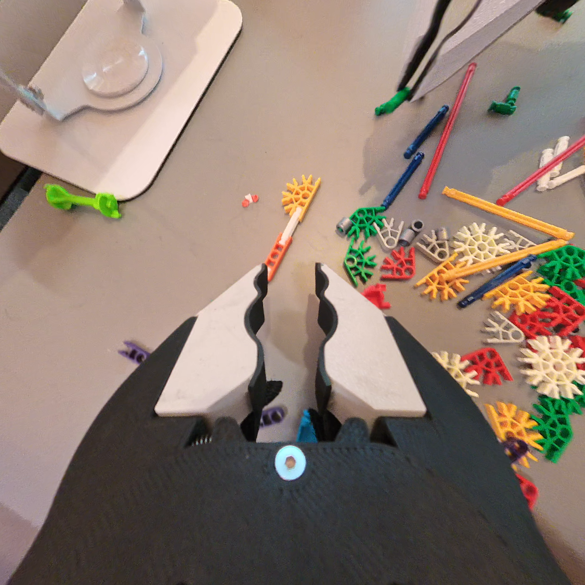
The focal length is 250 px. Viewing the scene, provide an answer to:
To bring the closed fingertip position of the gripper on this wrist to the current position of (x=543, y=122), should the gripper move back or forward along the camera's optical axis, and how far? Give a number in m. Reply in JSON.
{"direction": "forward", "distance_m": 0.045}

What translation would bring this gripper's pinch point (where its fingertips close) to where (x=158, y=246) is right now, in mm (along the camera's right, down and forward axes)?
(-111, -23, 51)

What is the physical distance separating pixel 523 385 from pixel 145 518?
0.716 feet

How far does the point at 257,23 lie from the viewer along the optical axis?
236 millimetres

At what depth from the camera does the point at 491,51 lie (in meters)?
0.212

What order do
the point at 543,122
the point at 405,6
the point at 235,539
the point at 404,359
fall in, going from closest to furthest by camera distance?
1. the point at 235,539
2. the point at 404,359
3. the point at 543,122
4. the point at 405,6

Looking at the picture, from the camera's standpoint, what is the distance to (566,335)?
0.545 ft

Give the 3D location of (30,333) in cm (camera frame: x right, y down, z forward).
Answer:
(-20.9, 3.3, 19.6)

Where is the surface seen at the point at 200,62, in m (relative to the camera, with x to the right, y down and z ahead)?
(-0.085, -0.213, 0.228)

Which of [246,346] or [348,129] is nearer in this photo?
[246,346]

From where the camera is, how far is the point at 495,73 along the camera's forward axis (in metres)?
0.208

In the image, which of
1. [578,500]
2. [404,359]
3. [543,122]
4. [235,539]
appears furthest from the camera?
[543,122]

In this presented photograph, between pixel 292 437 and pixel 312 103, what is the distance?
27.2 cm

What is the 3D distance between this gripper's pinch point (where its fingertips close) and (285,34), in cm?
24.2

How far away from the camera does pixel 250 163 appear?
210 millimetres

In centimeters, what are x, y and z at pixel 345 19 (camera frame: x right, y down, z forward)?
(5.0, -25.6, 23.0)

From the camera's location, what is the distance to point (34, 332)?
0.196 meters

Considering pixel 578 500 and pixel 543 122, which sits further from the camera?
pixel 543 122

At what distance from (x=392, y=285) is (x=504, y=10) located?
0.140m

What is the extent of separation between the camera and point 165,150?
0.214m

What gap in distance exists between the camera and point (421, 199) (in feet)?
0.631

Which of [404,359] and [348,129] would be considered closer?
[404,359]

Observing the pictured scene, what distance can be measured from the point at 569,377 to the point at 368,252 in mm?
146

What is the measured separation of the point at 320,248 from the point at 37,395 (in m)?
0.244

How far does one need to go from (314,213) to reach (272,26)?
7.75 inches

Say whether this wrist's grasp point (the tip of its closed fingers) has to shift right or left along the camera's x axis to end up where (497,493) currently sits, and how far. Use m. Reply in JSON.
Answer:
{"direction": "right", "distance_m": 0.040}

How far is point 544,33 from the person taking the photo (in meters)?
0.212
